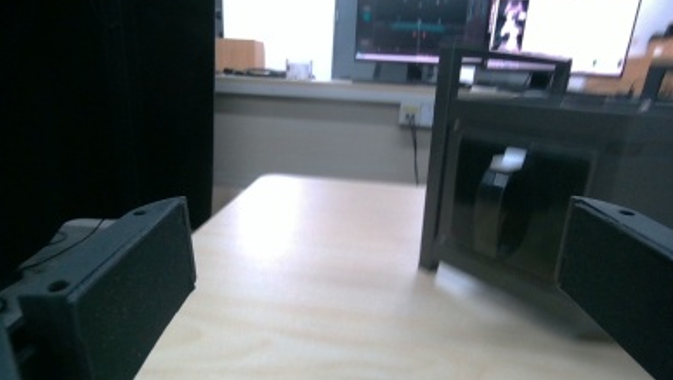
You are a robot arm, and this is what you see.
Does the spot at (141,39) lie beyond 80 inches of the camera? No
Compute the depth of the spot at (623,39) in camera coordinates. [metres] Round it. Approximately 1.59 metres
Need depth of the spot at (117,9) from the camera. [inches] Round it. Approximately 49 inches
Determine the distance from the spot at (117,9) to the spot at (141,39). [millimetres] Approximately 111 millimetres
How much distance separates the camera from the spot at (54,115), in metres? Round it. Approximately 1.17 metres
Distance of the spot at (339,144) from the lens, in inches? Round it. Approximately 66 inches
